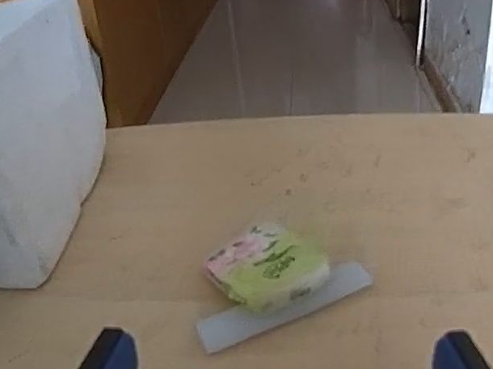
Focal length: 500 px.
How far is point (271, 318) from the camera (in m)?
0.283
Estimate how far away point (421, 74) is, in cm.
222.8
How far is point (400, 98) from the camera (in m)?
2.051
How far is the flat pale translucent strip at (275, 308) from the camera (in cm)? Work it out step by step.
Real span ≈ 11.0 cm
Opposite edges: (199, 341), (367, 271)
Span in pixels = √((367 − 199)² + (341 − 271)²) = 182 px
Distance = focal length × real span ÷ span in pixels = 500 × 11.0 ÷ 182 = 30.2 cm
